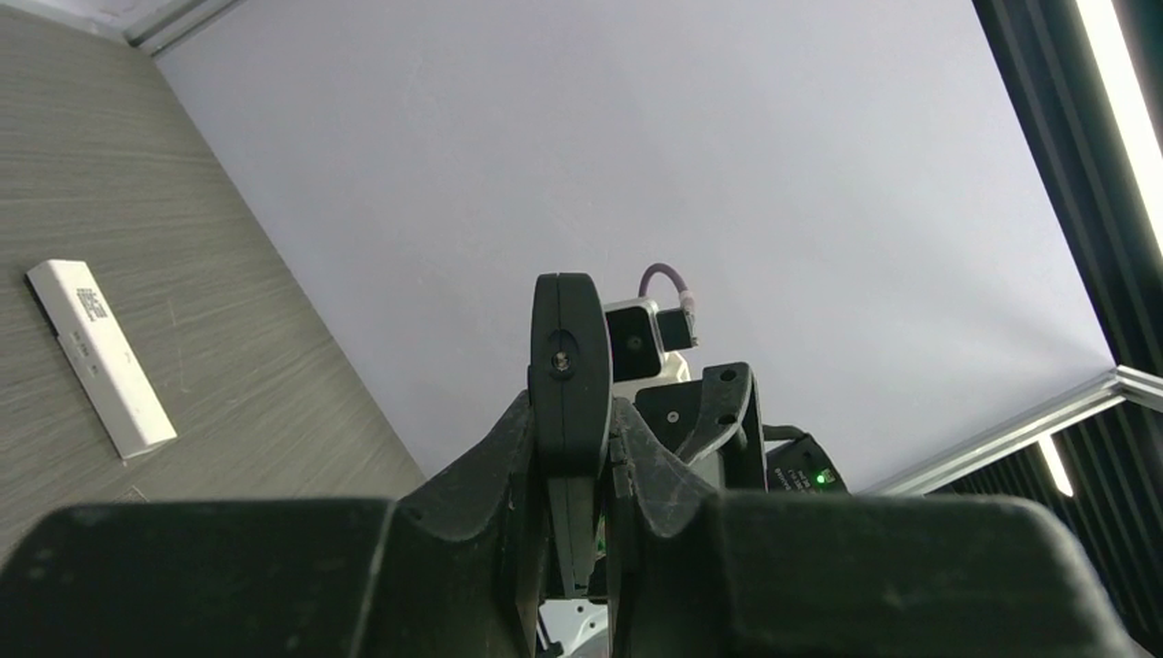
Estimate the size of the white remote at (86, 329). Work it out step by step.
Actual size ≈ 15.4 cm
Opposite edges: (50, 259), (150, 450)
Size in pixels = √((150 - 50)² + (450 - 259)²) = 216 px
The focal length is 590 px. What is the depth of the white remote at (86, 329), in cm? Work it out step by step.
Depth = focal length × actual size / size in pixels = 590 × 15.4 / 216 = 42.1 cm
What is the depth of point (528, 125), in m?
0.766
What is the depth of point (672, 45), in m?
0.749
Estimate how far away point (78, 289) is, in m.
0.428
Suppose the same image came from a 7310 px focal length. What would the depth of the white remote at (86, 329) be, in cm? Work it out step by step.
Depth = focal length × actual size / size in pixels = 7310 × 15.4 / 216 = 521.2 cm
